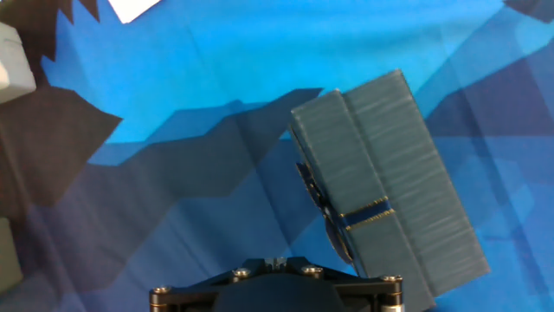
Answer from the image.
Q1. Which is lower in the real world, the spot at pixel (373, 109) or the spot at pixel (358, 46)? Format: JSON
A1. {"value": "spot at pixel (358, 46)"}

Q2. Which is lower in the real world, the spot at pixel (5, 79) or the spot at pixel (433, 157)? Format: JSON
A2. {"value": "spot at pixel (5, 79)"}

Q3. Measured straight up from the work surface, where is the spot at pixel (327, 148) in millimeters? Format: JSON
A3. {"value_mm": 151}

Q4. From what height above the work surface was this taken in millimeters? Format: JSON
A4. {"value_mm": 392}

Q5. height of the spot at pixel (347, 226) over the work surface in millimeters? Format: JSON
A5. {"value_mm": 151}

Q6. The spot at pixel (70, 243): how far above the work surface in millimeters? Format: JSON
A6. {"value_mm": 0}

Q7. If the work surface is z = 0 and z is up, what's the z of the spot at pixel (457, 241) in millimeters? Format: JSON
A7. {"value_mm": 143}

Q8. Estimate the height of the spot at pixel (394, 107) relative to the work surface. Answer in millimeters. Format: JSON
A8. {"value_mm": 144}

